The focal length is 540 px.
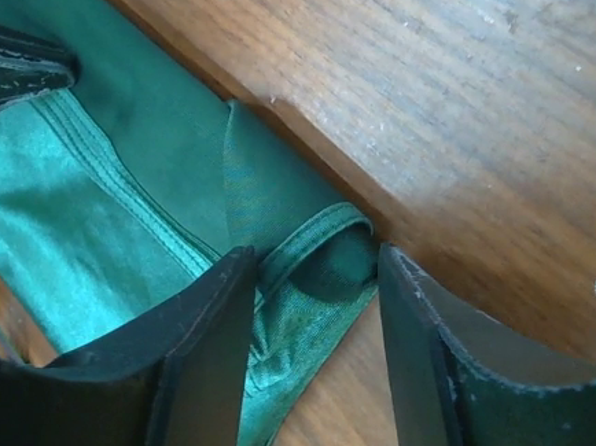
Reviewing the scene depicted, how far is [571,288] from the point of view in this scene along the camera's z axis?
0.437 ft

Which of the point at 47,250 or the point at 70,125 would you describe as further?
the point at 47,250

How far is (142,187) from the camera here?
215 mm

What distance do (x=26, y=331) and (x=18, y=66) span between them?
0.575 ft

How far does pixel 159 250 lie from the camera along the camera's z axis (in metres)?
0.22

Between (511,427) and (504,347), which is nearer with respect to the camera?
(511,427)

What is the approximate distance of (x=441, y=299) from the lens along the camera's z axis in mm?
101

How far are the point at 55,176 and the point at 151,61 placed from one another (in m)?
0.09

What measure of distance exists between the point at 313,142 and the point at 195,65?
0.192 ft

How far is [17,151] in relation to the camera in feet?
0.89

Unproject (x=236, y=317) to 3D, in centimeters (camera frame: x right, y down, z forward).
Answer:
(-1.3, 2.0, 11.6)

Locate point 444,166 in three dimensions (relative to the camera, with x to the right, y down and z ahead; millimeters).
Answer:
(40, -16, 147)

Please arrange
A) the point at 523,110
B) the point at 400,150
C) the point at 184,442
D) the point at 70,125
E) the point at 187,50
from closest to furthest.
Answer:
1. the point at 184,442
2. the point at 523,110
3. the point at 400,150
4. the point at 187,50
5. the point at 70,125

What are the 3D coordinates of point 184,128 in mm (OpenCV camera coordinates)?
(-40, -34, 193)

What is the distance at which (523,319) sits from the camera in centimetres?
14.3

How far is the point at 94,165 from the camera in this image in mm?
234

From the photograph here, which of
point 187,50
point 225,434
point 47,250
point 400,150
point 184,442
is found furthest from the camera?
point 47,250

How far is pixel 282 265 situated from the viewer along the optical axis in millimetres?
158

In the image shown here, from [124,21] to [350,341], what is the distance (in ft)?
0.49

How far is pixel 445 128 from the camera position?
5.67 inches

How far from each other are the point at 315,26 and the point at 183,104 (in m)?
0.06

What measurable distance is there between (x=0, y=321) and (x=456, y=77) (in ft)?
1.07

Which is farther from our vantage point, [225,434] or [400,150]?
[400,150]
